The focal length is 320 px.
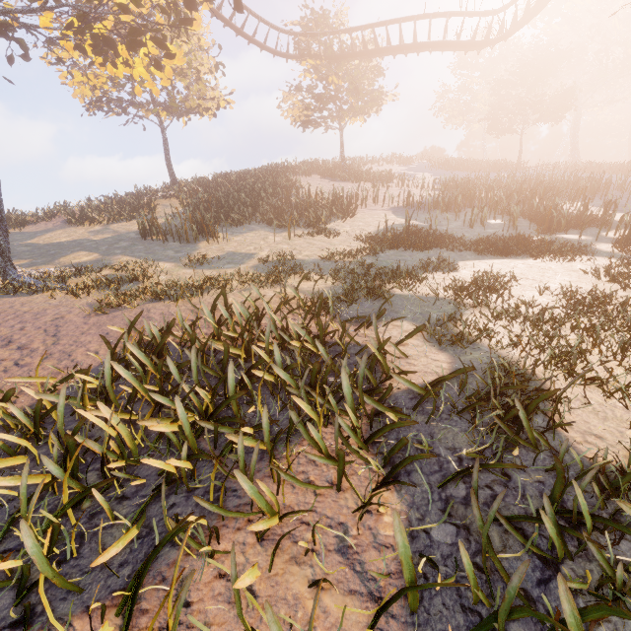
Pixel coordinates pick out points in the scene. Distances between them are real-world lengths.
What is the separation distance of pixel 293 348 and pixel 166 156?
25091 millimetres

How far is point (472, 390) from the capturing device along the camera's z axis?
14.4 ft

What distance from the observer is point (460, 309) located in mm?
7055

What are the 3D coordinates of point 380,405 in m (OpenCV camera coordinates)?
(0.77, 1.08, 3.76)

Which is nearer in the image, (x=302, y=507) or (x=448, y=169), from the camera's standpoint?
(x=302, y=507)

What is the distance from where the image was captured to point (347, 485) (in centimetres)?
306

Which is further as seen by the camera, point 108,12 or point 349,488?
point 108,12

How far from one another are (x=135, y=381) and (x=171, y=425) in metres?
1.08

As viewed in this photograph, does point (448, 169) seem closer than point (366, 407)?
No

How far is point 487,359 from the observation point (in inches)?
202

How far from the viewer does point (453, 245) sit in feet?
39.2

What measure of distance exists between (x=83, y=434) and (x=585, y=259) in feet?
42.8

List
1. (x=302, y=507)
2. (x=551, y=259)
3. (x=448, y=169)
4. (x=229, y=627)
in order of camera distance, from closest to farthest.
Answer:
(x=229, y=627) → (x=302, y=507) → (x=551, y=259) → (x=448, y=169)

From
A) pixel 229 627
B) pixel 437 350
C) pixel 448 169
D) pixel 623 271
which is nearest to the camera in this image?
pixel 229 627

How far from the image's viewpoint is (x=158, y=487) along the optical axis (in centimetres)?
298

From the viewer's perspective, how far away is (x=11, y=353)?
5.78m

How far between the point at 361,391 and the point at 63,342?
19.4ft

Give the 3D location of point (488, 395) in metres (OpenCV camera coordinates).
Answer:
(2.25, 1.04, 4.10)

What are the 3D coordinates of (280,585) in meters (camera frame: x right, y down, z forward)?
(-0.26, 1.97, 2.30)

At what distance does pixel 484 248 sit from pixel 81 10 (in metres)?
15.1

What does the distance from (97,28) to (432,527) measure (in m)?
17.5

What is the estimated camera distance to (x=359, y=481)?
310 cm

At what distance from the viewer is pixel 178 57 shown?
13594mm
